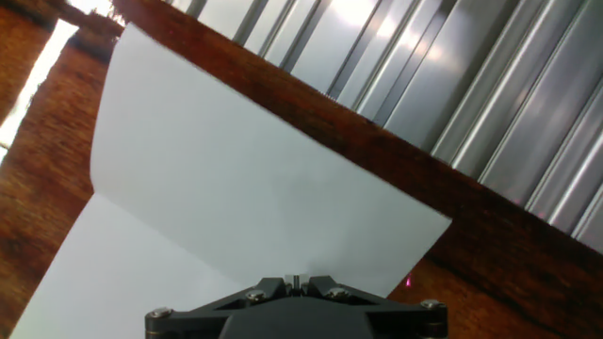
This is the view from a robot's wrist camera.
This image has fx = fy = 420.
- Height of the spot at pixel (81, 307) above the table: 0 millimetres
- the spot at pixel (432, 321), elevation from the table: 185 millimetres
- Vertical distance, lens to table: 311 millimetres
